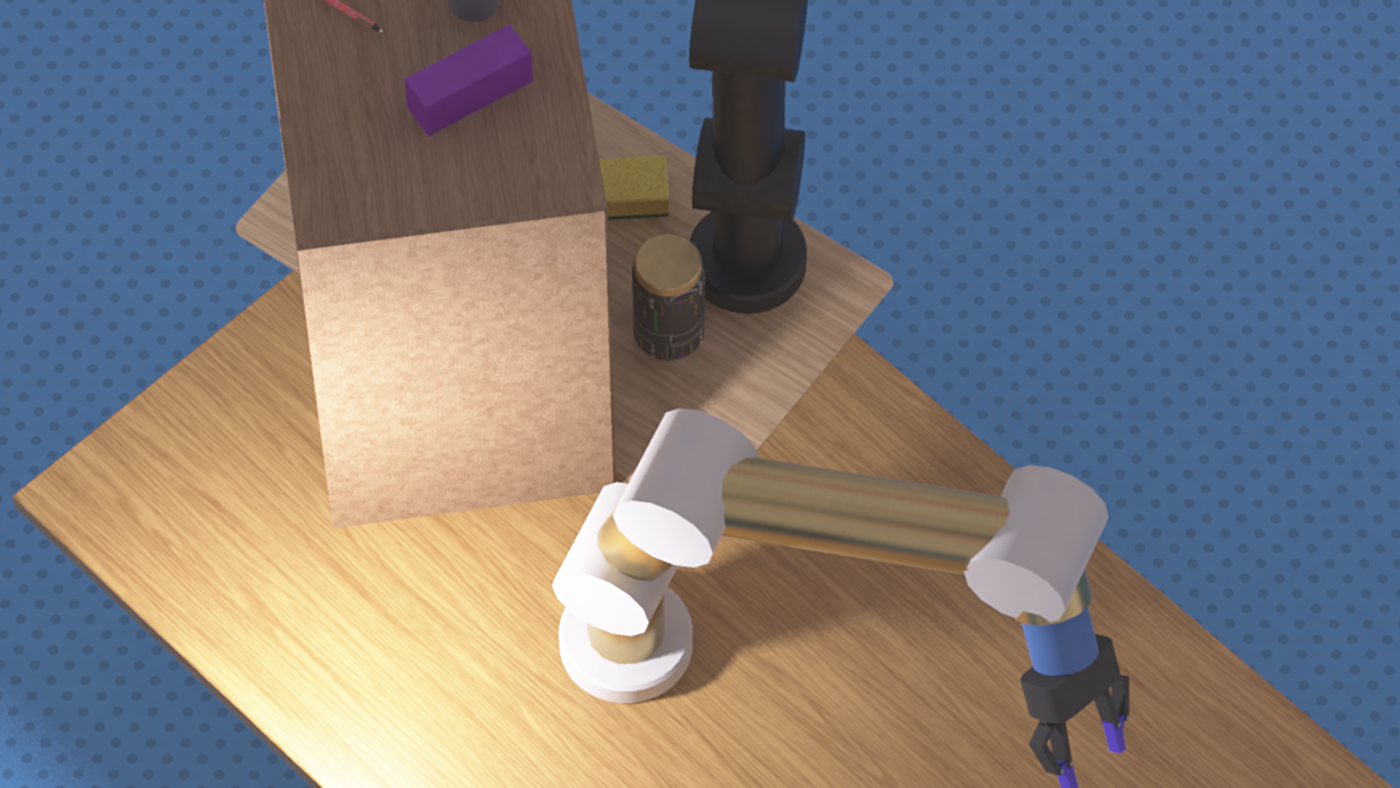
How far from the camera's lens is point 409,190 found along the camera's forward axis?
5.012m

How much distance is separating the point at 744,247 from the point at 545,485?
34.8cm

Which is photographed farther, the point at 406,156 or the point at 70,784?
the point at 70,784

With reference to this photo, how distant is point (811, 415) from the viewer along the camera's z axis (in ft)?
18.130

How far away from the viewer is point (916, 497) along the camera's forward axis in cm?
500.1

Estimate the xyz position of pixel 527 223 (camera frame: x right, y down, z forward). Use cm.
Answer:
(-17.2, -17.0, 499.6)

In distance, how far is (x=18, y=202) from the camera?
21.216 feet

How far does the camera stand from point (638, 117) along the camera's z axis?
21.437ft

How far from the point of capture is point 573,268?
5.080 m

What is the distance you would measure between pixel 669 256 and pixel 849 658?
1.579ft

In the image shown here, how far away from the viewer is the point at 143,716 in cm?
608.3

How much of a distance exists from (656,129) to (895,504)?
5.299 ft

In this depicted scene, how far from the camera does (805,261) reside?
5.592 metres

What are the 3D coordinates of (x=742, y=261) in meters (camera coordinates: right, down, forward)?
(0.047, -0.146, 5.547)

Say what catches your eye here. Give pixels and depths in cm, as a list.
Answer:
- block (469, 80): 501.5 cm

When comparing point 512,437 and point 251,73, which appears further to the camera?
point 251,73

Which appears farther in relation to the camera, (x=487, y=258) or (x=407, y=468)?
(x=407, y=468)

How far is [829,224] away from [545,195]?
1475 millimetres
